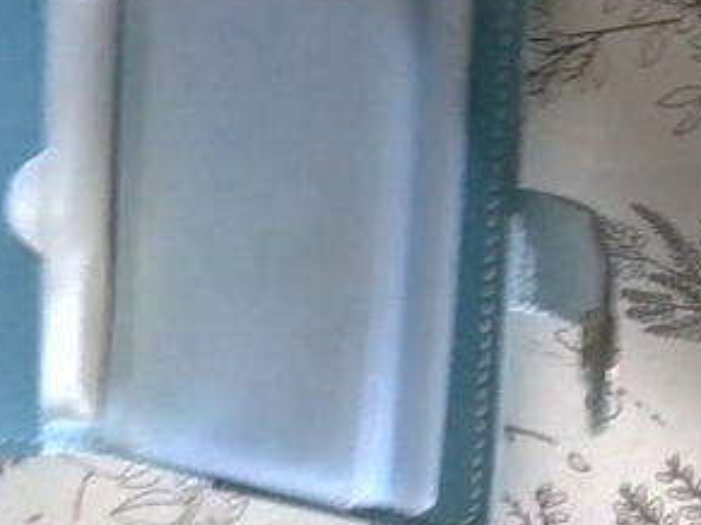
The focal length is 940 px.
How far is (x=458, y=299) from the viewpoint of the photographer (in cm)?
16.0

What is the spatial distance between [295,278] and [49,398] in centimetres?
6.5

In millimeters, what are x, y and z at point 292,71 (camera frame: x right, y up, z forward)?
(-10, 33, 167)

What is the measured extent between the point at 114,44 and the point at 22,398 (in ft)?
0.240

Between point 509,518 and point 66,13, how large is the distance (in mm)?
127

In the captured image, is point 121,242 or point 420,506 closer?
point 420,506

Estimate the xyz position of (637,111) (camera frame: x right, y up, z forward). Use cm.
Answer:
(4.9, 2.6, 15.6)

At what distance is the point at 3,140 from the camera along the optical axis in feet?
0.630

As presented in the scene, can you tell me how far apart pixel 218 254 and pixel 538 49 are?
6.9 cm

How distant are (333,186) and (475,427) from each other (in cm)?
4.8

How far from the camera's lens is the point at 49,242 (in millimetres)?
197

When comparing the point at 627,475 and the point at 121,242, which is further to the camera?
the point at 121,242

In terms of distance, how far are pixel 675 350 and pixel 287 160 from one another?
75 millimetres

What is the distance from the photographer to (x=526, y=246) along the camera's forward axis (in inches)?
6.34

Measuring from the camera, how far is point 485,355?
0.160m

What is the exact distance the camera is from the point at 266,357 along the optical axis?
0.174 metres

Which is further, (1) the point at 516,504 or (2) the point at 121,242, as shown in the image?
(2) the point at 121,242

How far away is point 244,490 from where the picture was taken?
18.2 cm

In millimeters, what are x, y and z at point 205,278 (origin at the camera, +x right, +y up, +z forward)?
(-26, -3, 179)

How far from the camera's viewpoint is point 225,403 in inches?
7.06

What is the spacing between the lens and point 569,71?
160mm
